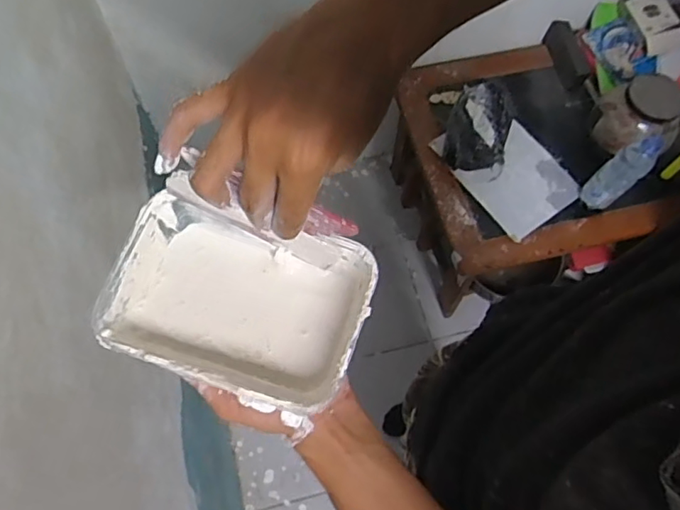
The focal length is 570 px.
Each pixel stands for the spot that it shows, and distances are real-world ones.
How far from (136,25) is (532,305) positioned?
0.877 meters

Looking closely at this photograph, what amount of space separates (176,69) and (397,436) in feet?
3.140

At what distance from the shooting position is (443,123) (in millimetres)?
1322

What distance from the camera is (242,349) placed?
0.409 meters

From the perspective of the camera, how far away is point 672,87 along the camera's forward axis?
1.185 meters

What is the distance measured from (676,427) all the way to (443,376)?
1.036 feet

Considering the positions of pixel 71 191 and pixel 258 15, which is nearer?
pixel 71 191

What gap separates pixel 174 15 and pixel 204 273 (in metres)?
0.788

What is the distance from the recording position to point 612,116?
48.91 inches

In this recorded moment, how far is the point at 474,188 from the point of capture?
1.248 m

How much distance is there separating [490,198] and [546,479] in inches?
37.86

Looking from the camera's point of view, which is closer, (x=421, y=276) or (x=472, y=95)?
(x=472, y=95)

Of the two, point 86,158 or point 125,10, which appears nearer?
point 86,158

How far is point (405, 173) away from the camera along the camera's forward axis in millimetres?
1509

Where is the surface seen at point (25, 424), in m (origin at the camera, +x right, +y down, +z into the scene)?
(-0.235, 0.126, 0.425)

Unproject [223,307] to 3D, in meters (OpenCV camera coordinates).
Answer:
(-0.086, 0.039, 0.422)

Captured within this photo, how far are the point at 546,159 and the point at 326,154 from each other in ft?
3.632

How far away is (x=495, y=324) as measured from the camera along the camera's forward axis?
0.557m

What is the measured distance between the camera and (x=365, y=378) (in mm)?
1449

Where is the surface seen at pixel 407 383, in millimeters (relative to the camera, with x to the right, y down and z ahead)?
(173, 331, 1470)

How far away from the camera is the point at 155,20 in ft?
3.405

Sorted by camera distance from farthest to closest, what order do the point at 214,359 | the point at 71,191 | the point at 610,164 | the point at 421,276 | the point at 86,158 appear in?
the point at 421,276
the point at 610,164
the point at 86,158
the point at 71,191
the point at 214,359

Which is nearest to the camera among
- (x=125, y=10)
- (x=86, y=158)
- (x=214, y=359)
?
(x=214, y=359)
